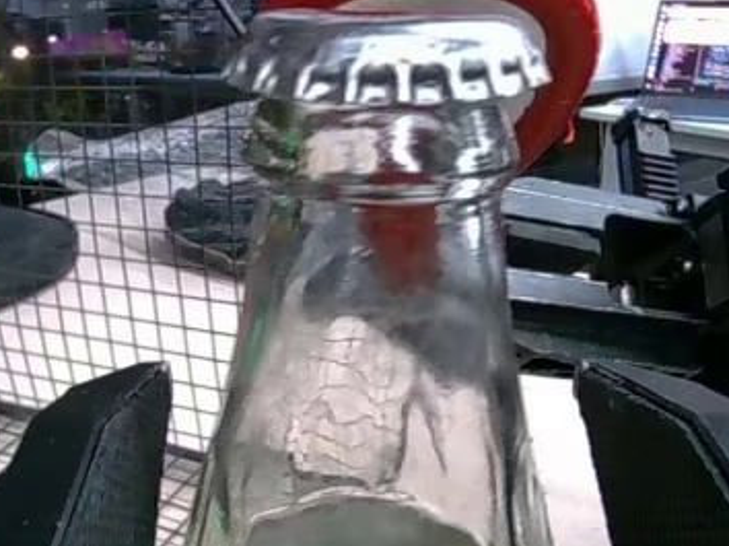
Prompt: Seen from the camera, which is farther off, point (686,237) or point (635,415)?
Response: Point (686,237)

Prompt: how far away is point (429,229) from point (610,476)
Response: 0.040 m

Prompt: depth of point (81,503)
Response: 0.071 m

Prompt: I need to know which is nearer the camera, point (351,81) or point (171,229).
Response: Point (351,81)

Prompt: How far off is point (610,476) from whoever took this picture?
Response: 0.098 m

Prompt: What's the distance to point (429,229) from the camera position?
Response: 0.082 m

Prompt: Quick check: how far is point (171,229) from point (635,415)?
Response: 0.541 m

